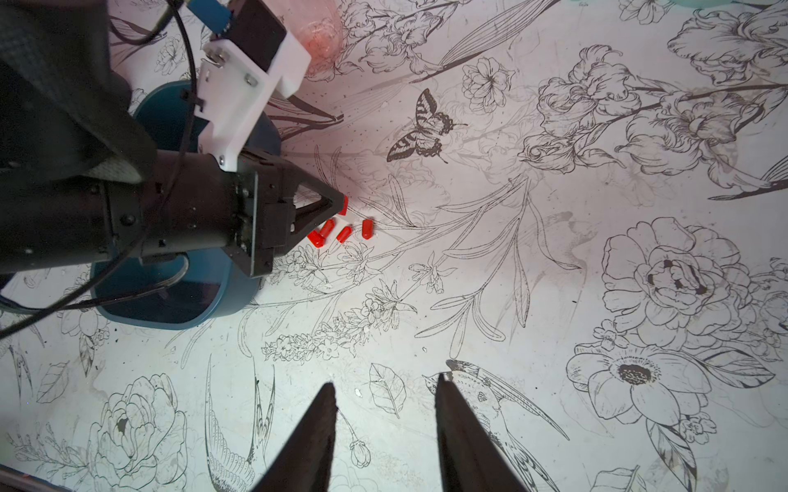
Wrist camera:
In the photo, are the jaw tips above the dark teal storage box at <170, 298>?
No.
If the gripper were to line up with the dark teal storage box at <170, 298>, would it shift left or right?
To center on the dark teal storage box at <170, 298>, the arm must translate left.
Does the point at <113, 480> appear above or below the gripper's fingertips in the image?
In the image, the point at <113, 480> is below the gripper's fingertips.
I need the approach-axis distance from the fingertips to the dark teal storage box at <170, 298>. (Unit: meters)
The axial distance from the jaws to the dark teal storage box at <170, 298> is 0.201m.
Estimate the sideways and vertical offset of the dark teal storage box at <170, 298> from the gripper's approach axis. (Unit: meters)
The alignment correction needed for the dark teal storage box at <170, 298> in the end effector's frame is 0.258m left and 0.116m down.
